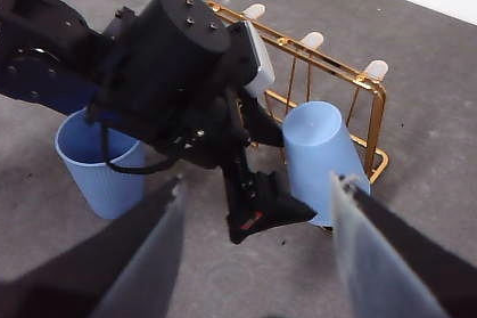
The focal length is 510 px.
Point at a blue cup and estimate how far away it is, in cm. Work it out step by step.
Location: (318, 141)
Edges: (288, 176), (355, 149)
Span in pixels = √((355 - 288)² + (176 - 149)²) = 72 px
Physical span ≈ 5.6 cm
Depth = focal length · physical span / span in pixels = 510 · 5.6 / 72 = 39.7 cm
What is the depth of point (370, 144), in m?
0.551
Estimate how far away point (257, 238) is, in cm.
53.9
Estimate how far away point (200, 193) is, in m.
0.578
